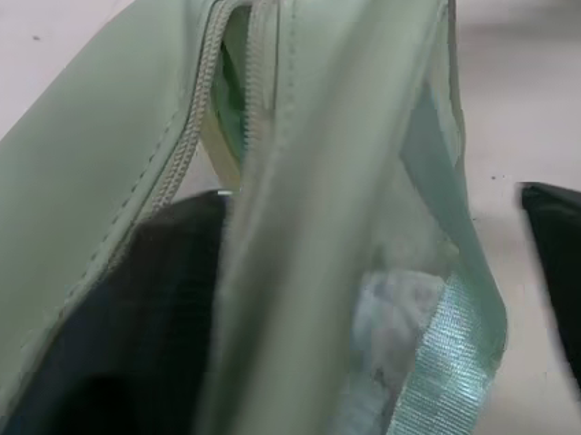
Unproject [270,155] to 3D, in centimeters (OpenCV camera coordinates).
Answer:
(-0.4, -1.2, 10.3)

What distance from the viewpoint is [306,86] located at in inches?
4.25

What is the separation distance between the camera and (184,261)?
0.243ft

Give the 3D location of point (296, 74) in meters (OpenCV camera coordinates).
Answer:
(0.001, -0.030, 0.109)

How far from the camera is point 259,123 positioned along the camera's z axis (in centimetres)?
10.9

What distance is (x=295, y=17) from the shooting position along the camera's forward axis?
0.11 meters

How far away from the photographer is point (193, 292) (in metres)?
0.07

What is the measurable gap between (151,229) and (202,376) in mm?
22

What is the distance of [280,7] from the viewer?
11.6cm

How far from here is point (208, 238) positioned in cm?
8.0

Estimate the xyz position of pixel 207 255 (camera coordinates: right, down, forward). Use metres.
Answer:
(-0.012, 0.005, 0.078)

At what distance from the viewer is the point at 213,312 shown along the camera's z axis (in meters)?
0.08

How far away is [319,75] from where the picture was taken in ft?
0.35
